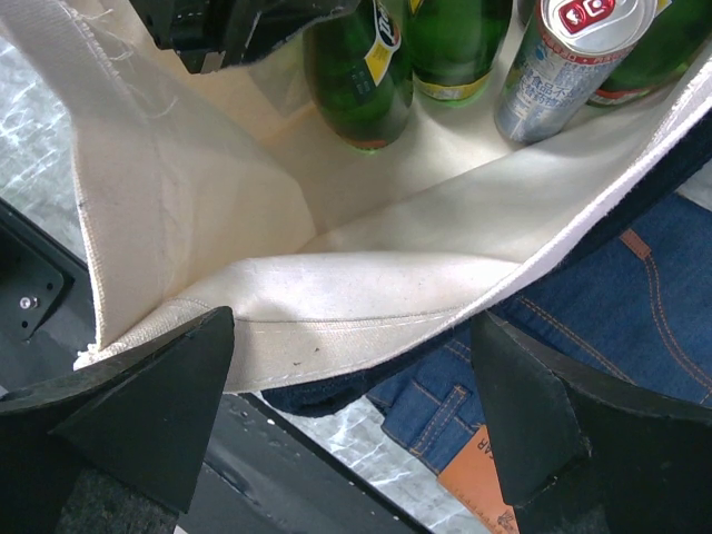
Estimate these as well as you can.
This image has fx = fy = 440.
Are your fingers closer to the can at column 576, row 39 or the jeans at column 629, row 310?
can

The green bottle at column 665, row 50 - right of the hand or not? Write 1 for yes and 0 for no.
1

Given the gripper's current pointing direction, how far ahead of the fingertips is the green bottle at column 665, row 50 in centimetres? Just the number.
17.3

